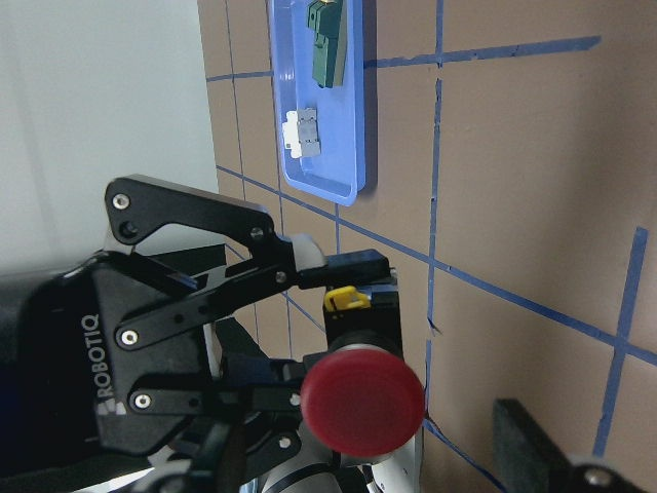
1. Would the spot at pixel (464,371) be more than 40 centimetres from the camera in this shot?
yes
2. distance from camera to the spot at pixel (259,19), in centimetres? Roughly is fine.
93
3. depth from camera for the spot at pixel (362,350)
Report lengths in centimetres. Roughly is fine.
15
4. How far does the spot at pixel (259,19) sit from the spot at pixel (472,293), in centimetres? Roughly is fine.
70
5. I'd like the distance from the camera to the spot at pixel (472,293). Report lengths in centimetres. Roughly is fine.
55
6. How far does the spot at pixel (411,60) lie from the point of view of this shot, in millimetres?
564
